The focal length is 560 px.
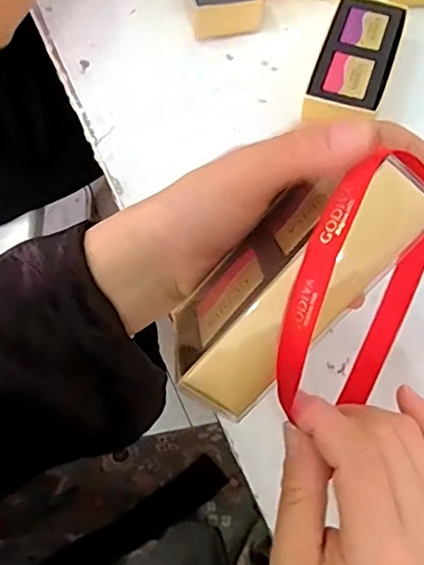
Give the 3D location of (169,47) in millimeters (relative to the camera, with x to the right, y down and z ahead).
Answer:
(-36, -198, 467)

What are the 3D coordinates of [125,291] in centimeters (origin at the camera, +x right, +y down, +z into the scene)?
(-4.0, 0.4, 26.5)

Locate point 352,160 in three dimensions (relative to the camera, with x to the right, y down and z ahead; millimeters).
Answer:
(48, -42, 190)

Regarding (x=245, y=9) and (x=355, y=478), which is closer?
(x=355, y=478)

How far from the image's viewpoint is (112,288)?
26.4cm

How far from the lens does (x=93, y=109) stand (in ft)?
1.447

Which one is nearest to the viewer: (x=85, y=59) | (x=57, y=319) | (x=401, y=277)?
(x=401, y=277)

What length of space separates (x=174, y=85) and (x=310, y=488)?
341mm

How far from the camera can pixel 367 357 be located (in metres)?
0.249

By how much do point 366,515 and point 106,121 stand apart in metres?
0.339

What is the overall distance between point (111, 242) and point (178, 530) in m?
0.279

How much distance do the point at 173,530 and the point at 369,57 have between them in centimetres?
38.9

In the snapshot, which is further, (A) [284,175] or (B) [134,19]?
(B) [134,19]

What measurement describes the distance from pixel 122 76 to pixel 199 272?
0.268 metres

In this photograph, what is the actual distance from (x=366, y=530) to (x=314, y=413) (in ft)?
0.141

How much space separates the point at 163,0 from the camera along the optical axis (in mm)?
489

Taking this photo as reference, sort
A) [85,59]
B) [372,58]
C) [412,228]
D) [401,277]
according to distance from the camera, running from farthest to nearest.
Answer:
[85,59], [372,58], [401,277], [412,228]

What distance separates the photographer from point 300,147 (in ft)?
0.646

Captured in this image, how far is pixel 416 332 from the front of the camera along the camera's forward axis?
0.358m

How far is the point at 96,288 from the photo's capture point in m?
0.264

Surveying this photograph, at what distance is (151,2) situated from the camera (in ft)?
1.599

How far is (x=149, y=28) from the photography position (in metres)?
0.475

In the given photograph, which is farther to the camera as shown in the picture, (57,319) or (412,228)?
(57,319)
